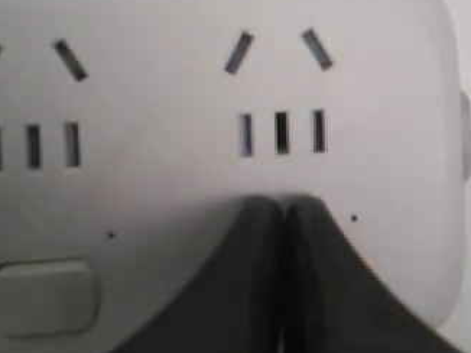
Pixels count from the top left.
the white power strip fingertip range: 5 cm.
